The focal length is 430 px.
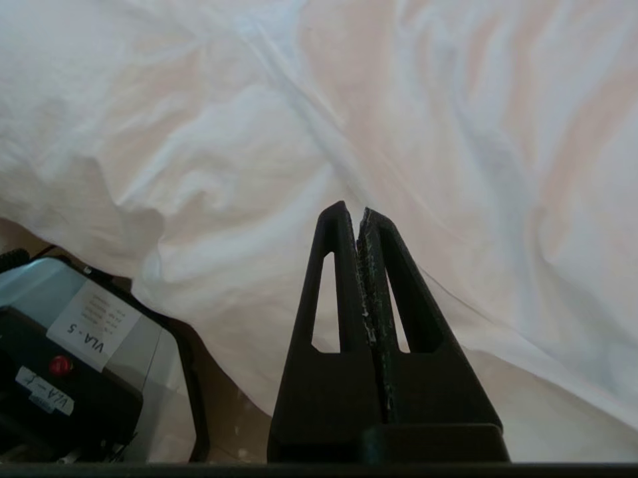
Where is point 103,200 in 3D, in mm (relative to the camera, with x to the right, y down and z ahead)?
(-152, -27, 302)

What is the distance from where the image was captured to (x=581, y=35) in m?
0.32

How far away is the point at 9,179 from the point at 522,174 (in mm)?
368

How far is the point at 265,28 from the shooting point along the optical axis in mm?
321

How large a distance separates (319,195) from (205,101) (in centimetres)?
10.9

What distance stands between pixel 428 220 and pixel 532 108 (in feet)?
0.39

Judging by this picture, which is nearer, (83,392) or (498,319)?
(498,319)

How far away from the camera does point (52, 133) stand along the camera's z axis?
307 mm

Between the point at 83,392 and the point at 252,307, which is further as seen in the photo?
the point at 83,392

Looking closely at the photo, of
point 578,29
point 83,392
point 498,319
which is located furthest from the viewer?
point 83,392

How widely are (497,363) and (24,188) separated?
349mm

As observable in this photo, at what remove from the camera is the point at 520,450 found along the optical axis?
25.6cm

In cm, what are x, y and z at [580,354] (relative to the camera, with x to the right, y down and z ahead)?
(16.2, 7.2, 26.0)

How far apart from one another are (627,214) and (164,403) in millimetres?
586

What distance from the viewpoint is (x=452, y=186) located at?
29.0cm

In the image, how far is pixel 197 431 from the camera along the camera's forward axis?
60.7 centimetres

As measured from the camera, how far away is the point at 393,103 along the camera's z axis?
306mm

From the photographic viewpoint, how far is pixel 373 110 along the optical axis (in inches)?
11.98

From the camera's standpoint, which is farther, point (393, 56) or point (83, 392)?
point (83, 392)

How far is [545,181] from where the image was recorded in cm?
29.0

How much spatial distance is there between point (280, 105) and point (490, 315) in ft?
0.66

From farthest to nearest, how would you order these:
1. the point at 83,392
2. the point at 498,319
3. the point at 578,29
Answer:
the point at 83,392
the point at 578,29
the point at 498,319

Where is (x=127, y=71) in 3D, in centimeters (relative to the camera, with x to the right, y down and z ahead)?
(-13.9, -12.2, 31.2)
